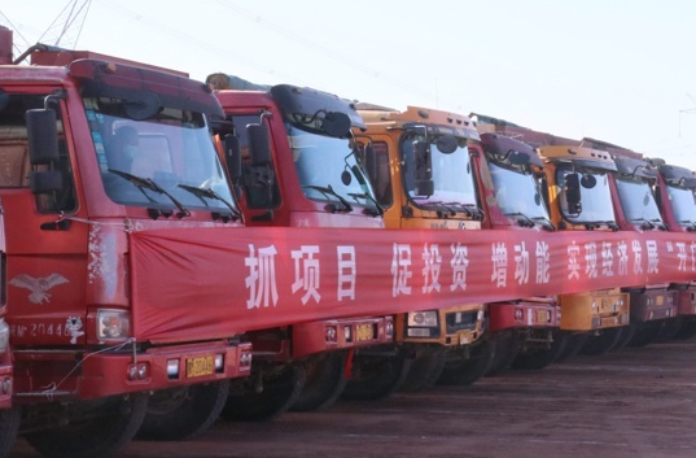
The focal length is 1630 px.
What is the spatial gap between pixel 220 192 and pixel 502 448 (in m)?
2.82

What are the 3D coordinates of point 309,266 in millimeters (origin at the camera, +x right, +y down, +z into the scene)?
(-306, 296, 12884)

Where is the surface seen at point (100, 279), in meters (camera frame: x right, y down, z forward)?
(-1.54, 0.31, 10.23)

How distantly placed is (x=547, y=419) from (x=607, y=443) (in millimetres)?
1898

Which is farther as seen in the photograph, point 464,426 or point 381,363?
point 381,363

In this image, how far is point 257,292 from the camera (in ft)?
39.6

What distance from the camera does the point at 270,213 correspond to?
1353 centimetres

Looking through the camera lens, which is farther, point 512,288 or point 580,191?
point 580,191

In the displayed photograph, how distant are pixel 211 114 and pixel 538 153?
30.6 ft

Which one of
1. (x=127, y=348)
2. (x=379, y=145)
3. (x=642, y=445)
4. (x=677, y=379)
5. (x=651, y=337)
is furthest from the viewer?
(x=651, y=337)

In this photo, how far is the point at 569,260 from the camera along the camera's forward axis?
62.8ft

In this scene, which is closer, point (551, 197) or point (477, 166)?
point (477, 166)

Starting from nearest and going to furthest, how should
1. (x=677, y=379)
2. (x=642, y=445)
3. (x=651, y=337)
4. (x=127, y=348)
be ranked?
(x=127, y=348) → (x=642, y=445) → (x=677, y=379) → (x=651, y=337)

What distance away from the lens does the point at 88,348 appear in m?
10.2

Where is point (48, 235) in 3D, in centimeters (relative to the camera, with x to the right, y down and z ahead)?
(-187, 4, 1028)

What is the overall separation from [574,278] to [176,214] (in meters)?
9.19

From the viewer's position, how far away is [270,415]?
45.7 ft

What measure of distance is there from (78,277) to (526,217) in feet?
30.3

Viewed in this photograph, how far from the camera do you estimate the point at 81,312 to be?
10.2m

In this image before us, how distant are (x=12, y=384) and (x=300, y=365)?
4.65 meters

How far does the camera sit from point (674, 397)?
16.5 m

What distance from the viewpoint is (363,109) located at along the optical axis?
17311mm

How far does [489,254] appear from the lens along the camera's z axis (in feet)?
54.4
